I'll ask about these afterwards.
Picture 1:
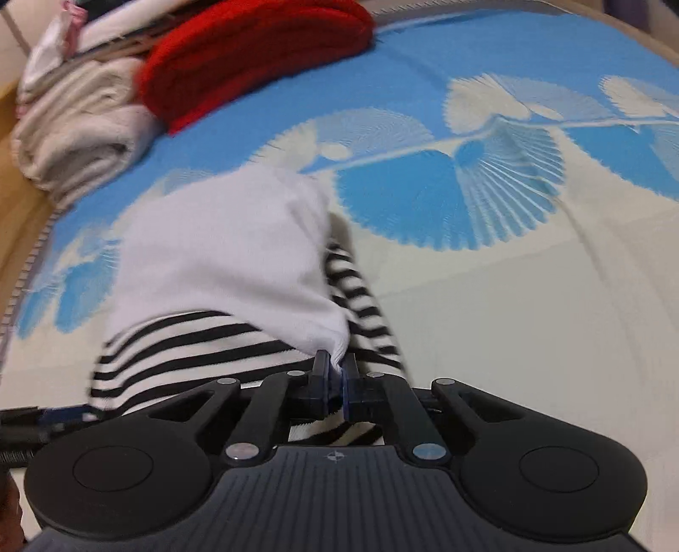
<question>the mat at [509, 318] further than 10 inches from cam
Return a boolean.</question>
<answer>false</answer>
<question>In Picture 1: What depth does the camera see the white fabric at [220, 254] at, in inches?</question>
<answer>approximately 7.7 inches</answer>
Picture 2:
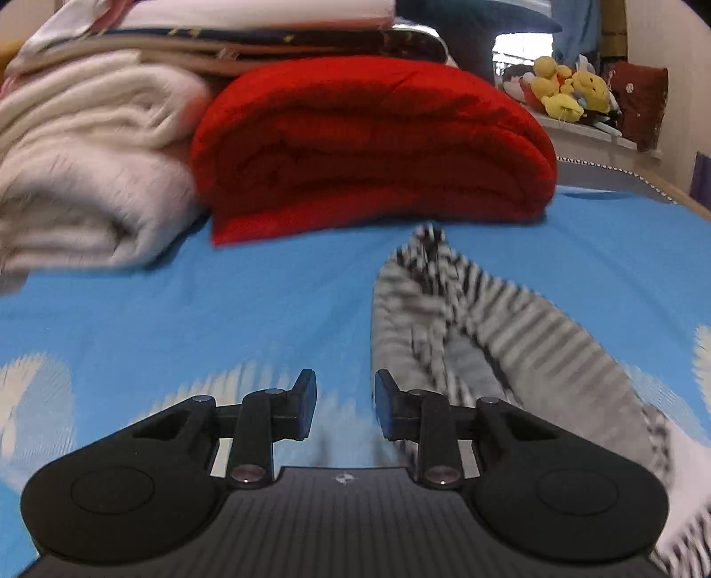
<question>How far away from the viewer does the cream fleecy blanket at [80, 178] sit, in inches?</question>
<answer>approximately 13.5 inches</answer>
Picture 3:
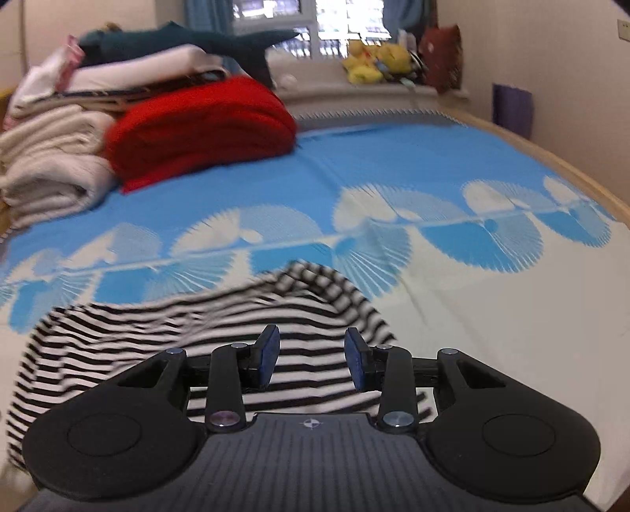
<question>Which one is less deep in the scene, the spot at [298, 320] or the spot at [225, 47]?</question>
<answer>the spot at [298, 320]</answer>
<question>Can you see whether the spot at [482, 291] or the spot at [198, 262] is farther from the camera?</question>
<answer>the spot at [198, 262]</answer>
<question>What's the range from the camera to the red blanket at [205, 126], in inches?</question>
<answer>approximately 28.1 inches</answer>
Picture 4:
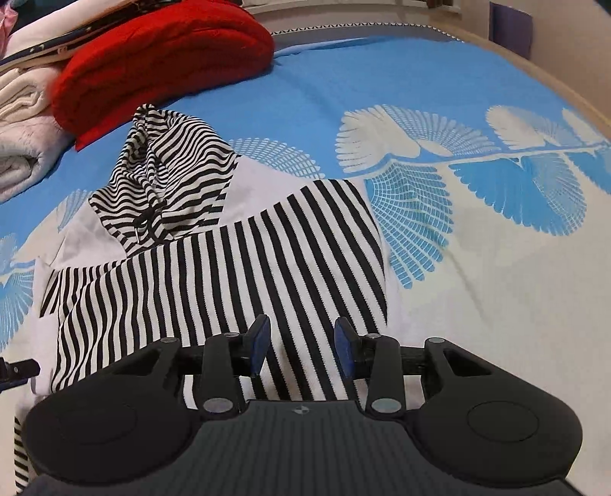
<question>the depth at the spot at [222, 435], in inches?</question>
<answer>approximately 1.8 inches</answer>
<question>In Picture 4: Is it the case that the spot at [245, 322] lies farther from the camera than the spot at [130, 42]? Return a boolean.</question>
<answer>false</answer>
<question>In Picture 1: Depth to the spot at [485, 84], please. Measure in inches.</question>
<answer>approximately 14.7 inches</answer>
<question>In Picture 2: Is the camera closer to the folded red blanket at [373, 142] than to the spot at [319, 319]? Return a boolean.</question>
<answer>false</answer>
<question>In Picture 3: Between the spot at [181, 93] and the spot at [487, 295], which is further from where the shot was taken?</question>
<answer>the spot at [181, 93]</answer>
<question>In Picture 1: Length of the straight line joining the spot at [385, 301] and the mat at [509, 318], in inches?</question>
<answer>approximately 3.7 inches</answer>
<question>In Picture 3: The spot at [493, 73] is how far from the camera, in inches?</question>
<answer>approximately 40.4 inches</answer>
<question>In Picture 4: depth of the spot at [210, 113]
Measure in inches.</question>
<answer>approximately 19.6 inches</answer>
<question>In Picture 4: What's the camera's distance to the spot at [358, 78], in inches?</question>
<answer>approximately 20.3 inches</answer>
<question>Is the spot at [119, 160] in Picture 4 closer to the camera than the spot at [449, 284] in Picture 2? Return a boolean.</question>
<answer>false</answer>
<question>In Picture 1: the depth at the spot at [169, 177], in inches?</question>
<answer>approximately 20.6 inches</answer>
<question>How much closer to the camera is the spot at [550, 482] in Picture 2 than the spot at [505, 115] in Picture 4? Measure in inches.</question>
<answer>14.2 inches</answer>
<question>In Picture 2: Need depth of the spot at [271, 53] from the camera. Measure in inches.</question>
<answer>approximately 15.7 inches</answer>
